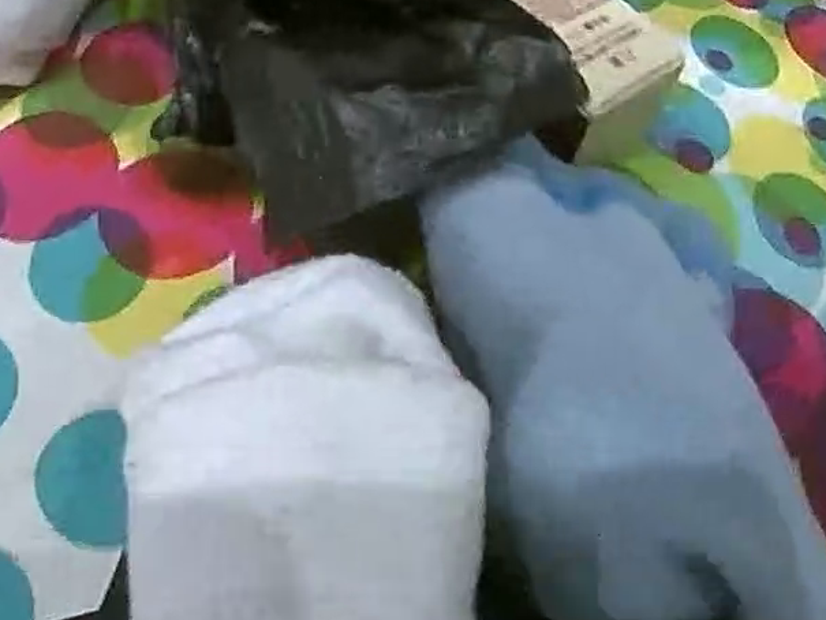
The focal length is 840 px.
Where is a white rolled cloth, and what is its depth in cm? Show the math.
Location: (302, 475)
Opposite edges: (126, 544), (483, 539)
Span in the image = √((483 − 126)² + (544 − 539)²) = 357 px
True span ≈ 4.0 cm
Depth = focal length × true span ÷ span in the image = 840 × 4.0 ÷ 357 = 9.4 cm
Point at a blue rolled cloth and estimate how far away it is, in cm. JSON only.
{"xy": [630, 421], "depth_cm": 9.4}
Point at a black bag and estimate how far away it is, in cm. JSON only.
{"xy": [329, 25], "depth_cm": 12.9}
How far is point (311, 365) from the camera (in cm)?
9.5
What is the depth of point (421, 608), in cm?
8.5
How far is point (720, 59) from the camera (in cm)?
17.7
